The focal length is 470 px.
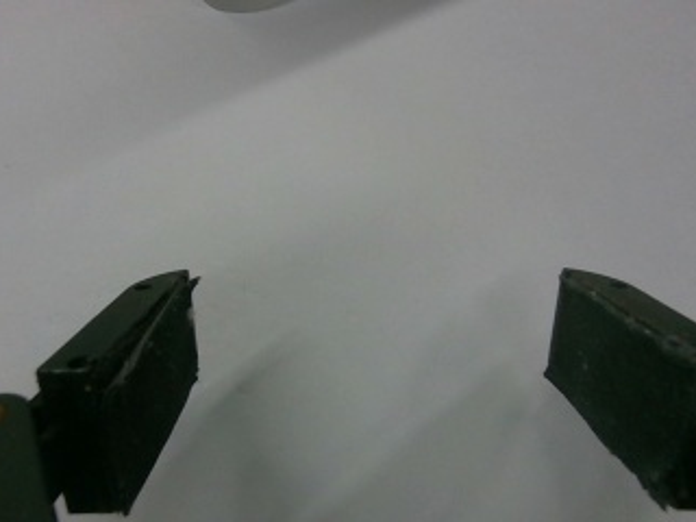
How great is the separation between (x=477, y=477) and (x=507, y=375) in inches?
1.03

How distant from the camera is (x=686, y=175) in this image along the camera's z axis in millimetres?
156

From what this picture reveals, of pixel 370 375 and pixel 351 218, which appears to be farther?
pixel 351 218

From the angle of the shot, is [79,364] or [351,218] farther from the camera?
[351,218]

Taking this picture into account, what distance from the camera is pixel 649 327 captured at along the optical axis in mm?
68

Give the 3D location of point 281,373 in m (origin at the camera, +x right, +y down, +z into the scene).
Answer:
(-0.017, 0.028, 0.119)

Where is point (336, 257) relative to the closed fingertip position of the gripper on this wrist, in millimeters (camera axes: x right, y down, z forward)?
(-11, -8, 25)

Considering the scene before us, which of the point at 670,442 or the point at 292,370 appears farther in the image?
the point at 292,370

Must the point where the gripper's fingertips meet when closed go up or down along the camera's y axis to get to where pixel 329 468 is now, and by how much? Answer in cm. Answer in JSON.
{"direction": "down", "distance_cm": 3.9}

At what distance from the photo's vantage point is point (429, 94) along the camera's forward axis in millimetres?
181

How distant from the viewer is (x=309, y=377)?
11.8cm

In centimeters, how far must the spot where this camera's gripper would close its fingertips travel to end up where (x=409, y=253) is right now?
2.9

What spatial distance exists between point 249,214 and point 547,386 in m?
0.097

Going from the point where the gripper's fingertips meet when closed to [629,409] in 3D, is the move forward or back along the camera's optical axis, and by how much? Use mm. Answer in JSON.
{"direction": "back", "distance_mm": 42}

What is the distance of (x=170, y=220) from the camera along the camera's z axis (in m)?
0.146

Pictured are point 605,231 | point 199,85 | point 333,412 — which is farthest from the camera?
point 199,85

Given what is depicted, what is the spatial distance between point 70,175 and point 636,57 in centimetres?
22.1

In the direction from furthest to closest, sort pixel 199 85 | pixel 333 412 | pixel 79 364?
pixel 199 85 → pixel 333 412 → pixel 79 364

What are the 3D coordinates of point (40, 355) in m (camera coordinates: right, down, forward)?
(-0.081, 0.025, 0.121)

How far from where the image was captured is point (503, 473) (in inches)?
4.18

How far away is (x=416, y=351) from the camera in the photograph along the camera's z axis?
122 mm

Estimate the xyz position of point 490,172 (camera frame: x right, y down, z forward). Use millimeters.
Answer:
(47, -29, 157)

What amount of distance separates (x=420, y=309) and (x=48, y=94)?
0.168 metres

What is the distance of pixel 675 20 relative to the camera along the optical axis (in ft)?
0.680

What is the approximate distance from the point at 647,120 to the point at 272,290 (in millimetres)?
147

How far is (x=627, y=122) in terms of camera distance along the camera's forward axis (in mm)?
171

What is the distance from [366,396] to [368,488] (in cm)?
2.0
